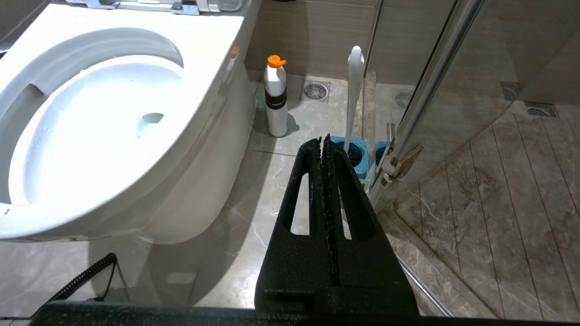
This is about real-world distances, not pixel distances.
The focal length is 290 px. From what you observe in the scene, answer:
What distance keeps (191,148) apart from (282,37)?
0.617 metres

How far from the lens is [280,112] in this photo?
2.730ft

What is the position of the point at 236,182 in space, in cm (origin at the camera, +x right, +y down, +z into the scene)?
(-14.8, 5.3, 83.2)

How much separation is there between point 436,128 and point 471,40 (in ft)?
0.474

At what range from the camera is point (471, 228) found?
2.342ft

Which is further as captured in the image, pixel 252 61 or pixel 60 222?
pixel 252 61

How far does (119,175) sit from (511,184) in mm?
929

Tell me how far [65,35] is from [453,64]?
0.662 metres

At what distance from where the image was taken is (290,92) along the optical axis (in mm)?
1017

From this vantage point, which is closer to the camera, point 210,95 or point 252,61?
point 210,95

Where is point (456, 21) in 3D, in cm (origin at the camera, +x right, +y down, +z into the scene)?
(16.8, -14.3, 28.7)

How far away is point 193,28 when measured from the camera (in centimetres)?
55.4

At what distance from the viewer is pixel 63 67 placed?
558 mm

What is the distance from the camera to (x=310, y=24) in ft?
2.934

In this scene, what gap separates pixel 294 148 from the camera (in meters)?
0.888

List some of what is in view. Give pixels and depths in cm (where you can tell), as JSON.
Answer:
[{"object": "orange cap", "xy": [275, 61], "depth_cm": 70.2}, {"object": "bowl", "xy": [90, 136], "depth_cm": 59.6}, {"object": "brush", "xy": [354, 90]}]

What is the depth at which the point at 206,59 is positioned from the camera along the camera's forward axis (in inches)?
19.99

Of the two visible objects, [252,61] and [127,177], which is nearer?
[127,177]
